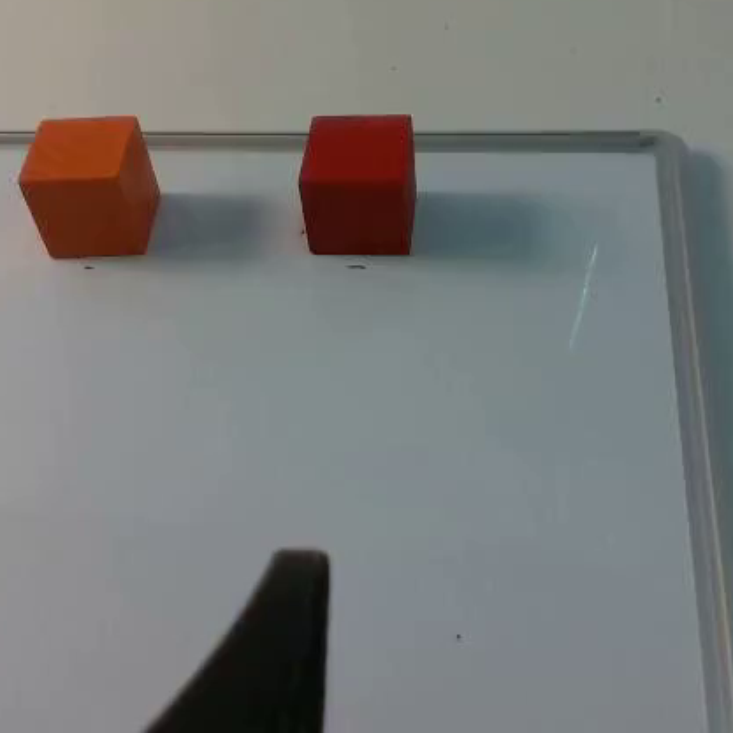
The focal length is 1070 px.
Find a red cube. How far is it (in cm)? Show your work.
Location: (359, 160)
Opposite edges: (357, 116), (357, 254)
Size in pixels = 254 − 116 = 138 px
True size ≈ 6.6 cm
Depth = focal length × true size ÷ size in pixels = 1070 × 6.6 ÷ 138 = 51.2 cm
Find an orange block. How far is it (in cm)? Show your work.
Location: (88, 187)
Opposite edges: (86, 118), (92, 255)
Size in pixels = √((92 − 86)² + (255 − 118)²) = 137 px
True size ≈ 6.8 cm
Depth = focal length × true size ÷ size in pixels = 1070 × 6.8 ÷ 137 = 53.1 cm
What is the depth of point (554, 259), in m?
0.52
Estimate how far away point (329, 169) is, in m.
0.49
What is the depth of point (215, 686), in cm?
8.6
